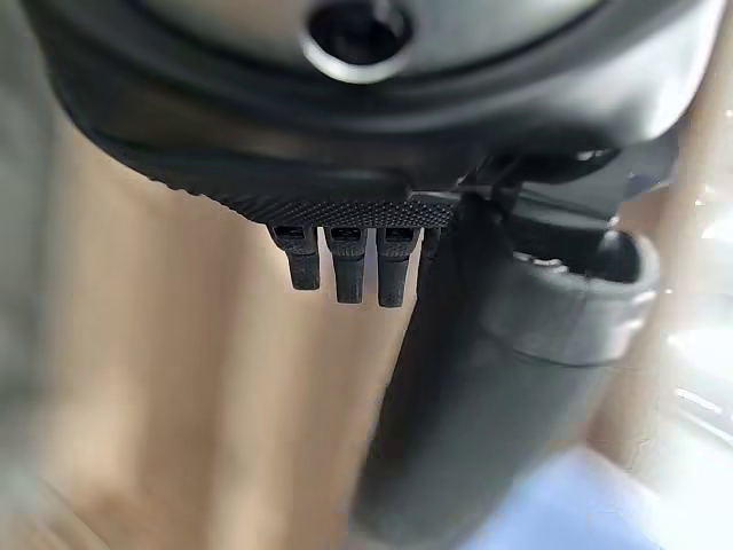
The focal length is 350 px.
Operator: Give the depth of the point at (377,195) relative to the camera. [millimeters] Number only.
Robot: 62
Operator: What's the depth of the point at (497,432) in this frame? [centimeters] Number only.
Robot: 6.6
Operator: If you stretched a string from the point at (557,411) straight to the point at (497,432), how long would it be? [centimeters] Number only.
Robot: 1.2
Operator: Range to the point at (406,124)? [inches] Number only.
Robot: 1.8
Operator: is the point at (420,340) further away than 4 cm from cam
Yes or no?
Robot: yes
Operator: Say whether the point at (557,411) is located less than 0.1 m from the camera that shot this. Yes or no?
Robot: yes
